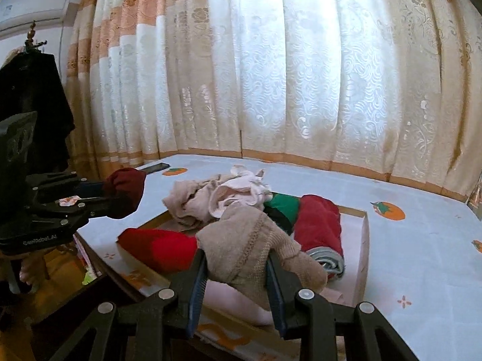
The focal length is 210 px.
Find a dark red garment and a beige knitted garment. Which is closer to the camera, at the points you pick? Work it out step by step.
Dark red garment: pixel (165, 251), depth ≈ 21.2 cm
Beige knitted garment: pixel (236, 243), depth ≈ 10.4 cm
Depths: 10.4 < 21.2
Answer: beige knitted garment
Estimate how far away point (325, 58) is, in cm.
43.3
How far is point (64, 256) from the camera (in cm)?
113.9
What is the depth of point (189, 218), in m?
0.324
